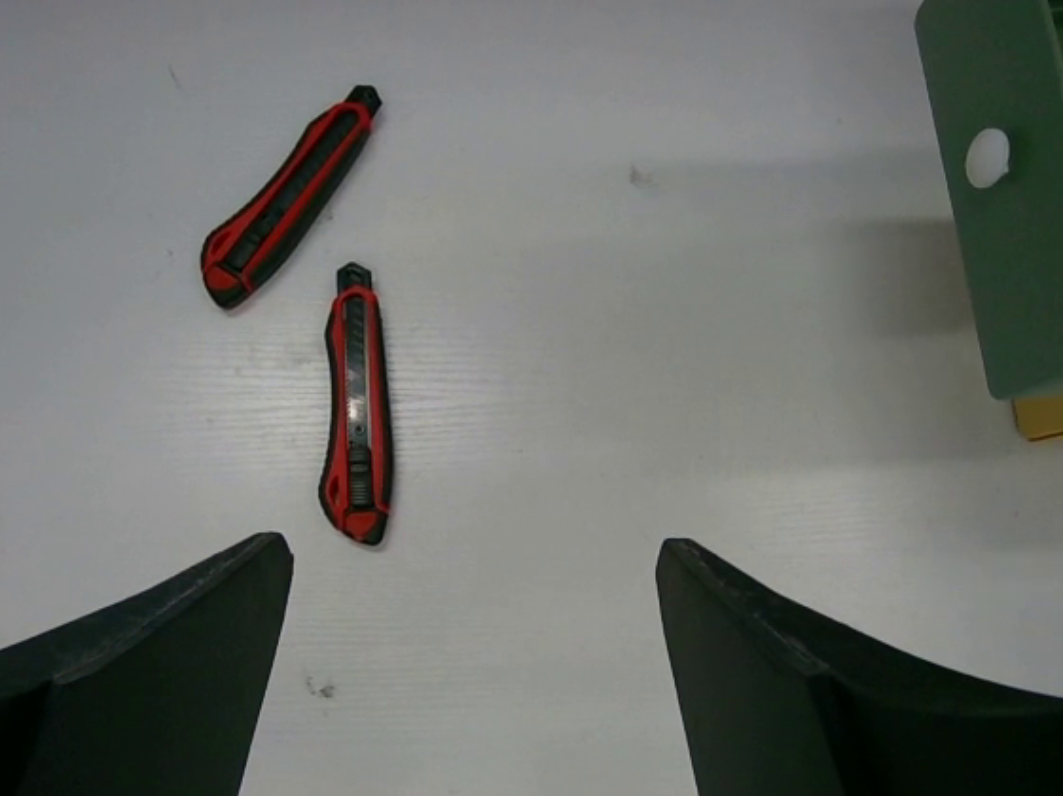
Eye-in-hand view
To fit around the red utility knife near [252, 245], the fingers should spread 3.2 centimetres.
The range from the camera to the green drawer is 26.3 centimetres.
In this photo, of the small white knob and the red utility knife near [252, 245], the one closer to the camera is the small white knob.
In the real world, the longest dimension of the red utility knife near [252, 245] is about 15.6 centimetres.
